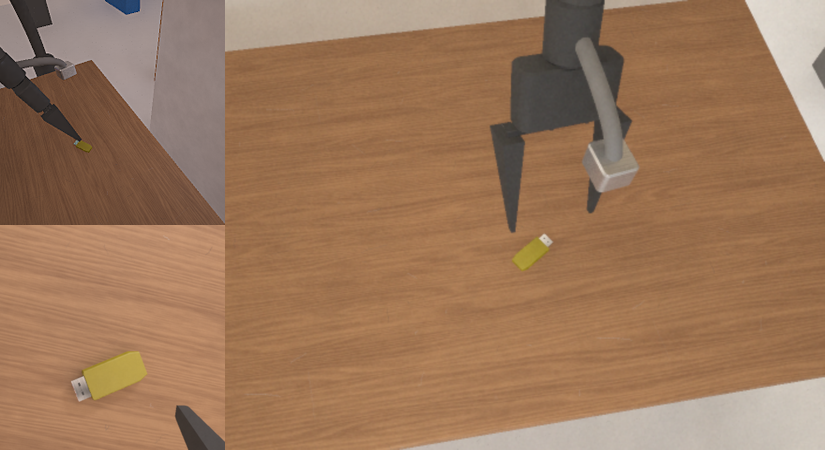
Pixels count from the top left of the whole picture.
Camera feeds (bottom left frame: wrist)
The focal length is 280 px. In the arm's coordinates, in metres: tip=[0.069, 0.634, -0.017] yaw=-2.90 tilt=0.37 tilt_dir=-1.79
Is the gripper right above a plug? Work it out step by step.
Plug: pixel (109, 376)
Going straight down, the gripper lands at: (72, 388)
Gap right in the picture ~ 0.023 m
Gap up in the picture ~ 0.009 m
Picture right, in the arm's axes = (cos(yaw), sin(yaw)) = (cos(-2.90), sin(-2.90)) = (-0.971, -0.239)
Picture up, in the arm's axes = (-sin(yaw), cos(yaw)) = (0.239, -0.971)
Move = gap right * picture right + gap up * picture up = 0.023 * (-0.971, -0.239) + 0.009 * (0.239, -0.971) = (-0.020, -0.014) m
Target = tip + move = (0.069, 0.634) + (-0.020, -0.014) = (0.049, 0.620) m
Distance to move = sqrt((-0.020)**2 + (-0.014)**2) = 0.024 m
Lined up (within 0.02 m)? 0.024 >= 0.02, so no
